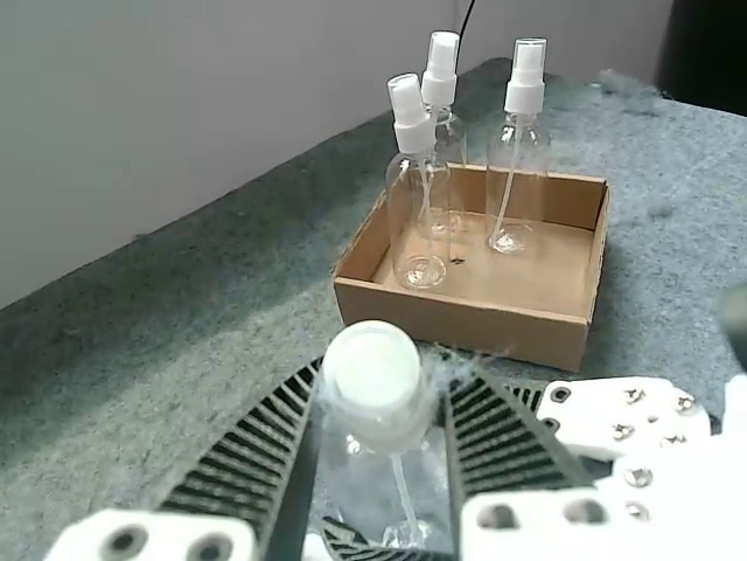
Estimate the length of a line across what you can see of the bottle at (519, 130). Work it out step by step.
True size ≈ 14.7 cm
Edge pixels: (512, 252), (526, 39)
Size in the image = √((526 - 512)² + (252 - 39)²) = 213 px
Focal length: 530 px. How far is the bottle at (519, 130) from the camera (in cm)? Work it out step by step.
Distance = focal length · true size / size in the image = 530 · 14.7 / 213 = 36.6 cm
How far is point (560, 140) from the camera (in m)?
0.515
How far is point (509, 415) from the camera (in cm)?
9.8
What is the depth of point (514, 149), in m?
0.345
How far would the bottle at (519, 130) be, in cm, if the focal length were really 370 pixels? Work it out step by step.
Distance = focal length · true size / size in the image = 370 · 14.7 / 213 = 25.5 cm
